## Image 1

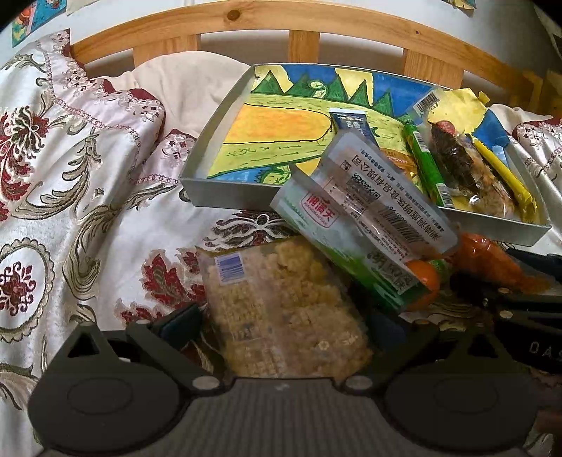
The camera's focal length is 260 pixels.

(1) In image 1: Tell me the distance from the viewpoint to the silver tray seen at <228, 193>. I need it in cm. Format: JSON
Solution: {"value_cm": 19.8}
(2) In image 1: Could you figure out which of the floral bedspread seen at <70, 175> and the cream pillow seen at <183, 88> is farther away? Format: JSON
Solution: {"value": "cream pillow"}
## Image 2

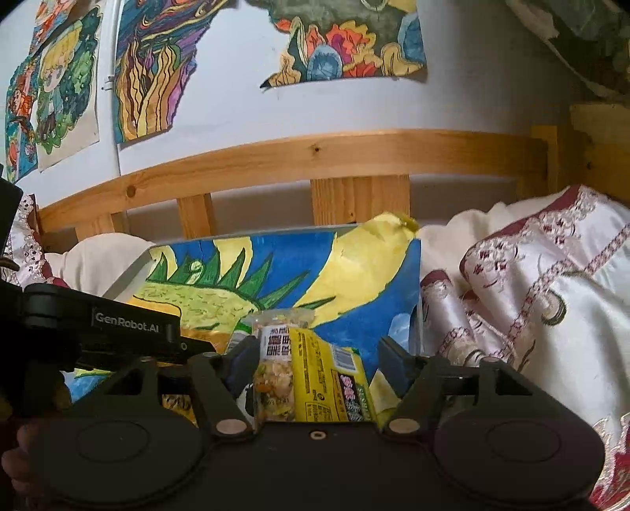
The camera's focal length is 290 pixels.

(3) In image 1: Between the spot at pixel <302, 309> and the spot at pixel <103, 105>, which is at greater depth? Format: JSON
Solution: {"value": "spot at pixel <103, 105>"}
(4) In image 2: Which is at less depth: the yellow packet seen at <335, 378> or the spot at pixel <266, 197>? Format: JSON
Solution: {"value": "yellow packet seen at <335, 378>"}
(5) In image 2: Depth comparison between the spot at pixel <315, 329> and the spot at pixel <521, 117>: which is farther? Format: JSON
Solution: {"value": "spot at pixel <521, 117>"}
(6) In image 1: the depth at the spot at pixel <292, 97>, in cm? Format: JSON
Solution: {"value_cm": 30.5}
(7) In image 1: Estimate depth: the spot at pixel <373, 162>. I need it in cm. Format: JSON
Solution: {"value_cm": 12.9}
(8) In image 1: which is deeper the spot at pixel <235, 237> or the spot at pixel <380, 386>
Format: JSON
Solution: {"value": "spot at pixel <235, 237>"}
